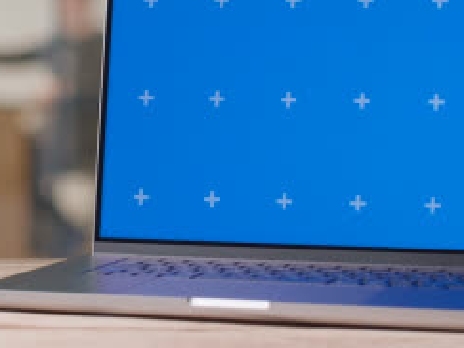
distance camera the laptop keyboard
1.48 m
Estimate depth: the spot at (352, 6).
1.58 m
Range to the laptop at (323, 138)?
1.57 m
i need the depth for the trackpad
1.41 m
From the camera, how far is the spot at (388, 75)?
1.56 m
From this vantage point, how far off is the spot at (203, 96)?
1.59 m
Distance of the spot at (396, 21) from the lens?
1.57 m
